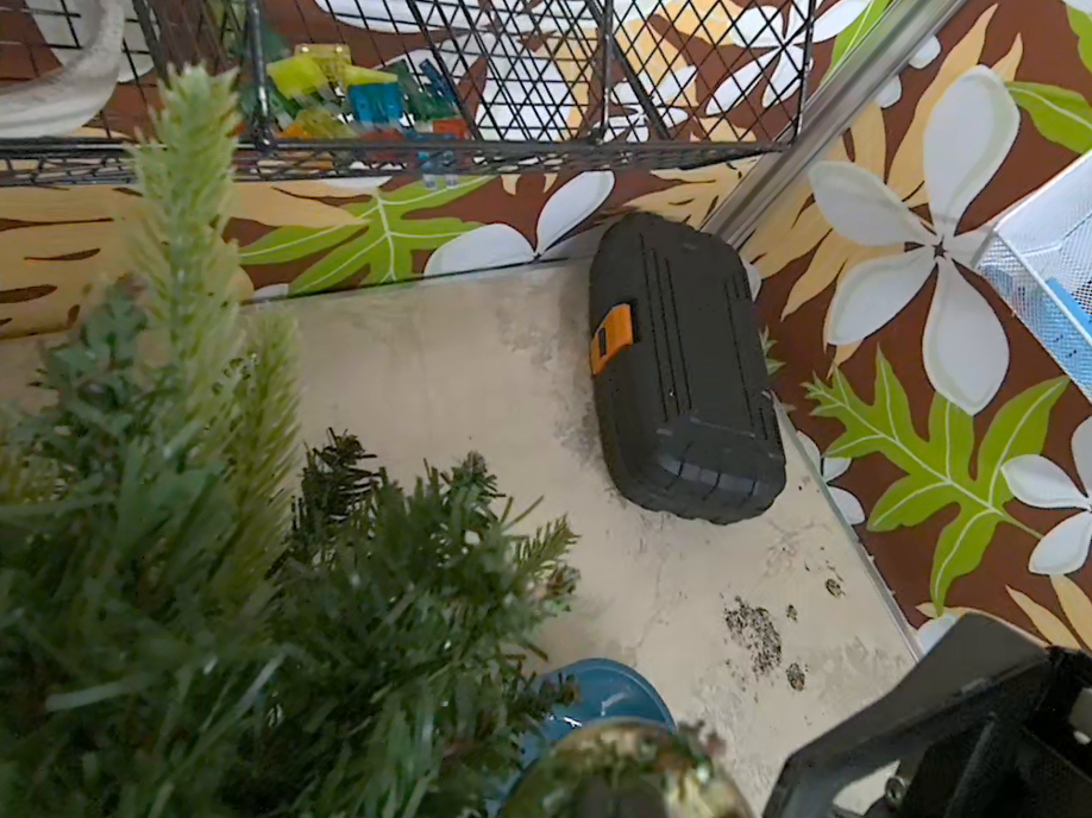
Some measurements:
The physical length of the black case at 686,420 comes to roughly 252 millimeters.
